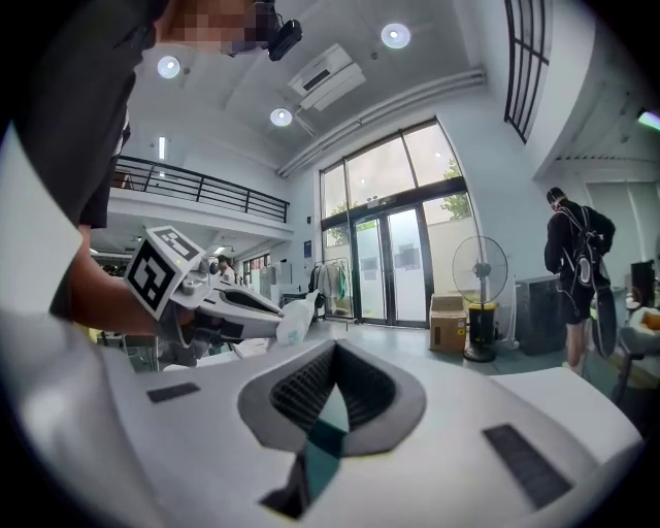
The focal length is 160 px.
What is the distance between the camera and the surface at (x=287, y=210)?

Around 194.6 inches.

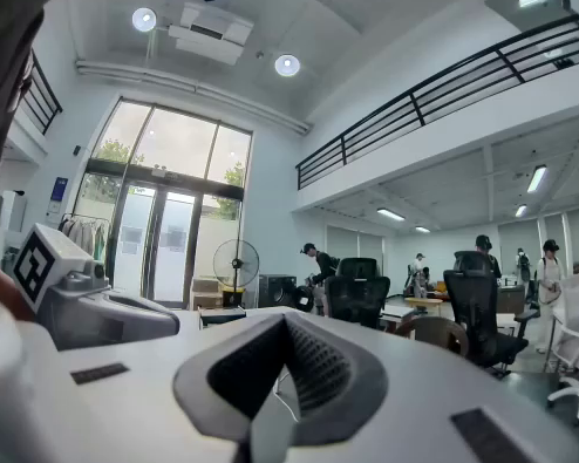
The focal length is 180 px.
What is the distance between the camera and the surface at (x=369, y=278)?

Around 50.1 inches.

